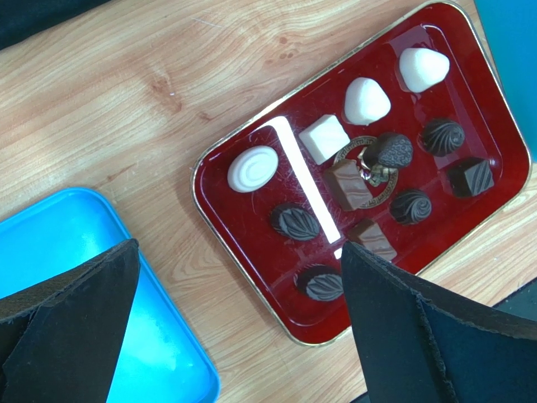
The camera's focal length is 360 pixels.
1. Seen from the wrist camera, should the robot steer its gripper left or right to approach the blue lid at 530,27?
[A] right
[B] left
[A]
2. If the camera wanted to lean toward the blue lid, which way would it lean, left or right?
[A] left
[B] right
[B]
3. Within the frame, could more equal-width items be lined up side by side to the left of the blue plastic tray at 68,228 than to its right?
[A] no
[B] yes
[A]
